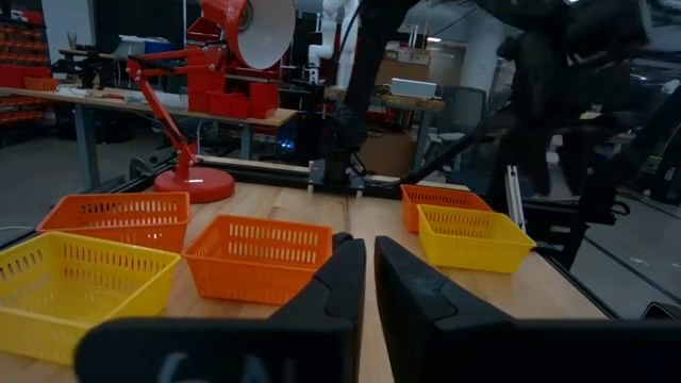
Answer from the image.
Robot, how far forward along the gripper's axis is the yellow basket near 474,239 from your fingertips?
About 33.8 cm along the axis.
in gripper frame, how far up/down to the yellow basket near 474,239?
Move 17.0 cm down.
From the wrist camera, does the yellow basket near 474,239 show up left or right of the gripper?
Right, no doubt.
